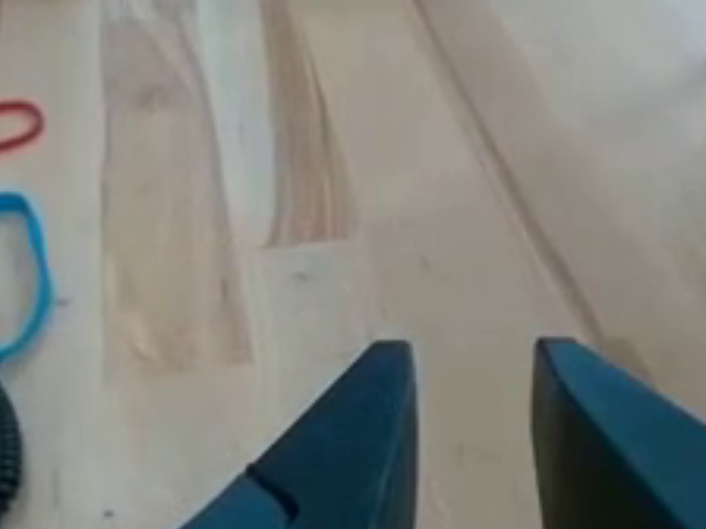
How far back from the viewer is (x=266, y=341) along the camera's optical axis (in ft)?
1.02

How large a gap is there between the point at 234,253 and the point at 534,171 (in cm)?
11.2

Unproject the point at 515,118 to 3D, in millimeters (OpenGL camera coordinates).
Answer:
(63, 57, -392)

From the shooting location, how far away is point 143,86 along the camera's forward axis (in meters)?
0.42

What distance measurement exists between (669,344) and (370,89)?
16.6cm

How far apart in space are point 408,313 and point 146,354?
0.08 metres

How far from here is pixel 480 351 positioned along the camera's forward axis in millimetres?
306

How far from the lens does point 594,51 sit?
1.396 feet

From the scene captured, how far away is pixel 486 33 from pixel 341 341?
0.19 m

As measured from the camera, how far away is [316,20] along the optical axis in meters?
0.45

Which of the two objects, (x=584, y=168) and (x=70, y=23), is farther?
(x=70, y=23)

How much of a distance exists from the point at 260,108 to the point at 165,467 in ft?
0.56

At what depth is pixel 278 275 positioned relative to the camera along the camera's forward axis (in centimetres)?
33.1

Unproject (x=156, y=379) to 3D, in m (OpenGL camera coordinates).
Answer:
(-0.057, -0.033, -0.301)

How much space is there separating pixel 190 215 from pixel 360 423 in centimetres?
27.9

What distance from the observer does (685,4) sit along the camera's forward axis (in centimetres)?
45.3

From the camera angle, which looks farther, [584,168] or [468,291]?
[584,168]

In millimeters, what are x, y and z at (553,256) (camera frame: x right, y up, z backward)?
(65, 3, -334)

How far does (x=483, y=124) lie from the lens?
1.282ft

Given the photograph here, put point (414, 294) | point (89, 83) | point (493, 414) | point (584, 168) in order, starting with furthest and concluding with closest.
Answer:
1. point (89, 83)
2. point (584, 168)
3. point (414, 294)
4. point (493, 414)

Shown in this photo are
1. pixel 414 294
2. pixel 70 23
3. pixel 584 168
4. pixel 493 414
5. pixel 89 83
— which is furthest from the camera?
pixel 70 23

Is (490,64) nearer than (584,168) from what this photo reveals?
No

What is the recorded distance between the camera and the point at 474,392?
0.966 feet
